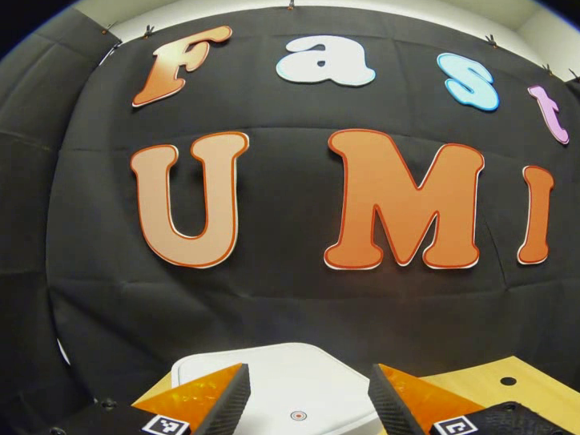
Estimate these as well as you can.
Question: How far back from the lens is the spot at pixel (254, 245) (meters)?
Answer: 0.53 m

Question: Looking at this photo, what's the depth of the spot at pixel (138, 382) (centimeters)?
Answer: 56 cm

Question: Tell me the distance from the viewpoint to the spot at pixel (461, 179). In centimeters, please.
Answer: 49 cm

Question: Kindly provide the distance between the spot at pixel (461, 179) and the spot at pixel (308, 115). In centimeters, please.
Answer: 38 cm

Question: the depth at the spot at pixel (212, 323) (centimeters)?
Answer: 58 cm

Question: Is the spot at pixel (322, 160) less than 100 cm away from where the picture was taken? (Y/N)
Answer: Y

